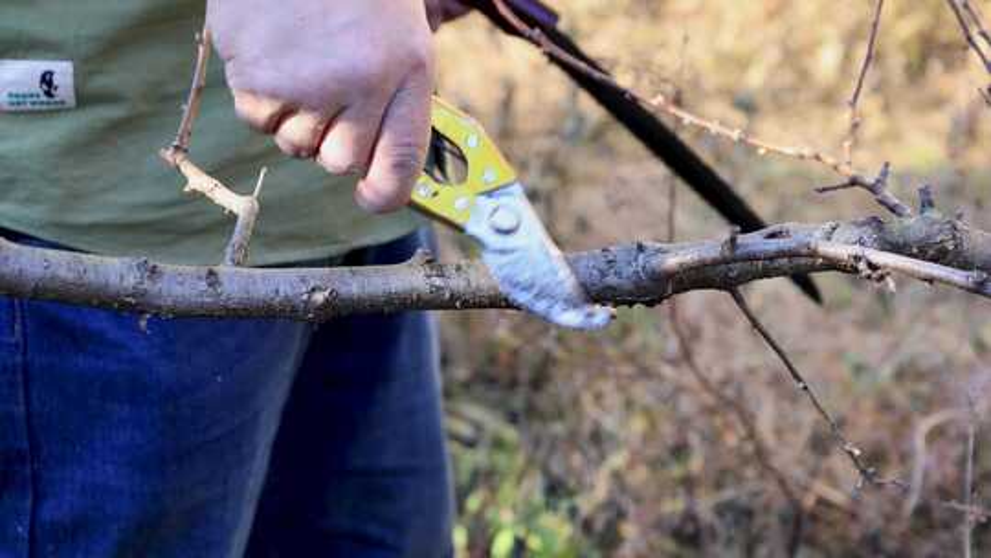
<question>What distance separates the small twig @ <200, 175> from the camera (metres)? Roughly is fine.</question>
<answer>0.80 meters</answer>
